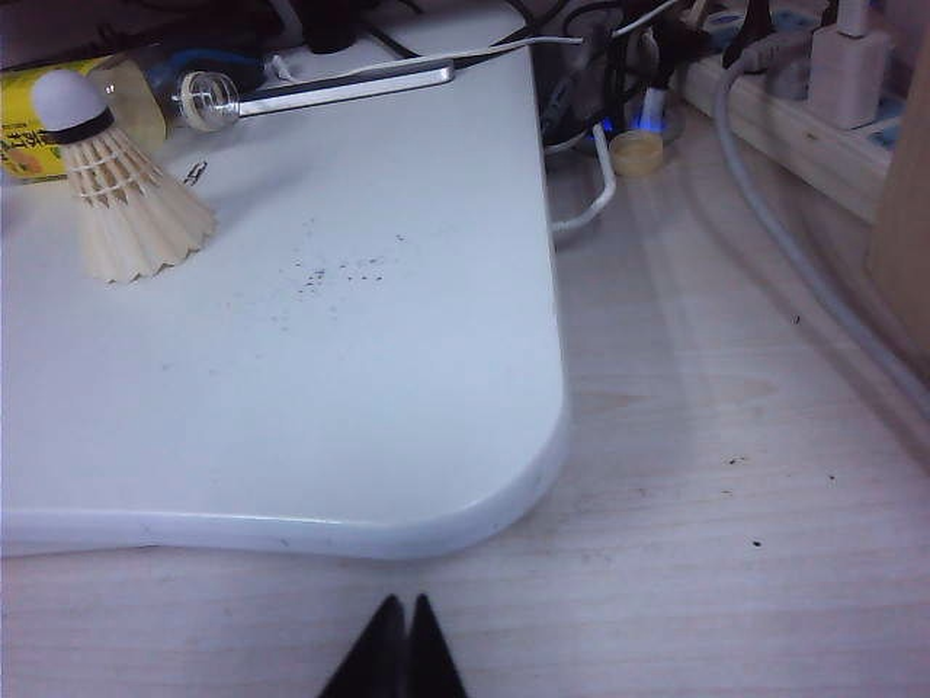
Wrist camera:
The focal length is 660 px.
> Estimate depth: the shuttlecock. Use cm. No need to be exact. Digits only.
29
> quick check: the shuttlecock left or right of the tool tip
left
